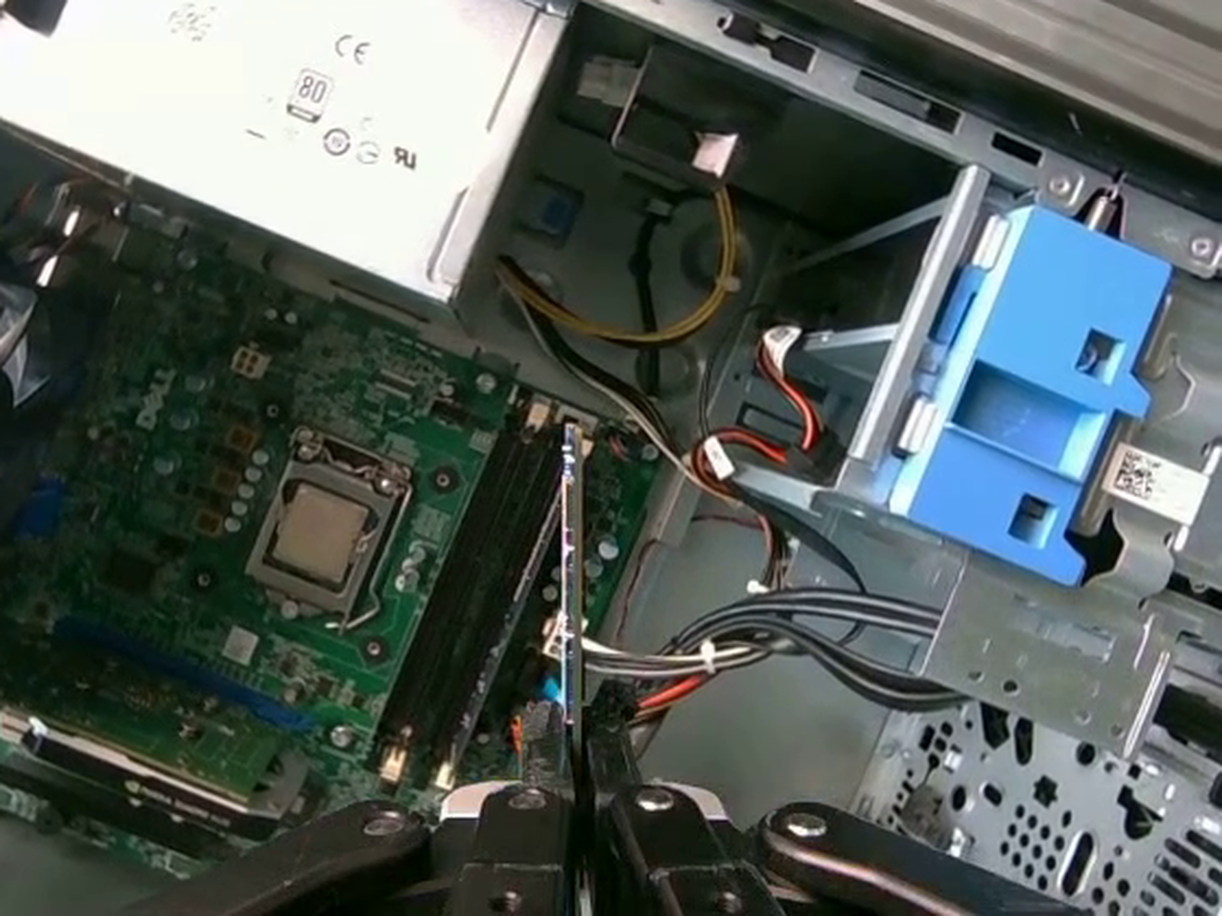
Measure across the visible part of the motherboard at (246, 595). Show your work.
Actual size ~ 24.7 cm
Endpoints: (120, 854), (385, 314)
Apparent size = sqrt((385 - 120)**2 + (854 - 314)**2) = 602 px
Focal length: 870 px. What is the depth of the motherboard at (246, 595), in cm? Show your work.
Depth = focal length * actual size / apparent size = 870 * 24.7 / 602 = 35.7 cm
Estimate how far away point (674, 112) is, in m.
0.217
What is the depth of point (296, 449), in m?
0.351
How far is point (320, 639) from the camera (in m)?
0.354
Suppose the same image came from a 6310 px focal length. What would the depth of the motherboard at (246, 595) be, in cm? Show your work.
Depth = focal length * actual size / apparent size = 6310 * 24.7 / 602 = 258.9 cm
